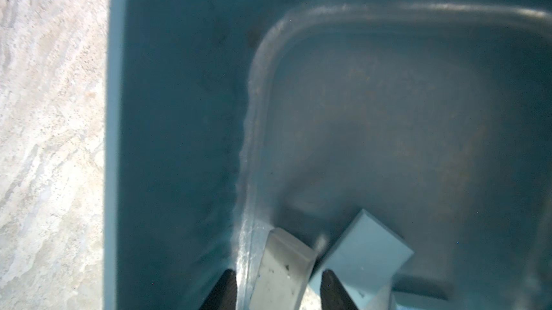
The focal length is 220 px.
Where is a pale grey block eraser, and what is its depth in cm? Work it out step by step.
Location: (283, 279)
Opposite edges: (256, 277), (303, 292)
Apparent size = √((303 − 256)² + (292 − 277)²) = 49 px
True size ≈ 2.5 cm
Distance = focal length × true size ÷ apparent size = 220 × 2.5 ÷ 49 = 11.2 cm
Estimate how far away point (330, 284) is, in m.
0.08
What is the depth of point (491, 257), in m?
0.09
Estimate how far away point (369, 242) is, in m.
0.10
